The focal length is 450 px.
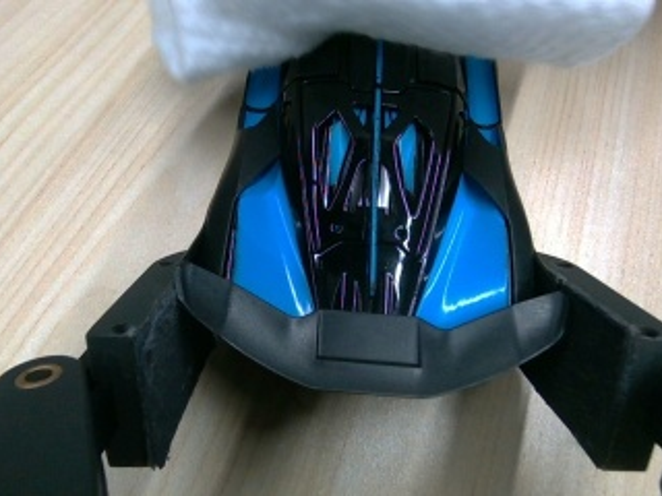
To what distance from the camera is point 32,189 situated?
125 millimetres

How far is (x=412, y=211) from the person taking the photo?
8.0cm

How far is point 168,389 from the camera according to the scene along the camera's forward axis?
7.0 centimetres

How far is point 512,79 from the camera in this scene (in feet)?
0.475

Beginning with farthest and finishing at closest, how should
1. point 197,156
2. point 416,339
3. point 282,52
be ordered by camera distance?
point 197,156
point 282,52
point 416,339

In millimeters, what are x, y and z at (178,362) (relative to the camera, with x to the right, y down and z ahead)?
(-25, 19, 74)

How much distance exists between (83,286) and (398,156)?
0.085 metres

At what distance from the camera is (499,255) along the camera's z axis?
0.078 m

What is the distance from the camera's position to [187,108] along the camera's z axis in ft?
0.453

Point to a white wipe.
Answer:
(398, 32)

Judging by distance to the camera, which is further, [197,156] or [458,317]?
[197,156]

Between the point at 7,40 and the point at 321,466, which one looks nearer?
the point at 321,466

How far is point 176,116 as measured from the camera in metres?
0.136

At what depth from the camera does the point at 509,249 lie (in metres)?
0.079

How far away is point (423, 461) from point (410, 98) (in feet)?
0.248

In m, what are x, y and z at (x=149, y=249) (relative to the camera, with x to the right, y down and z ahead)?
(-0.048, 0.000, 0.117)

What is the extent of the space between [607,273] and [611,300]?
54mm

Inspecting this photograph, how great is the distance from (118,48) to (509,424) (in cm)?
16.1
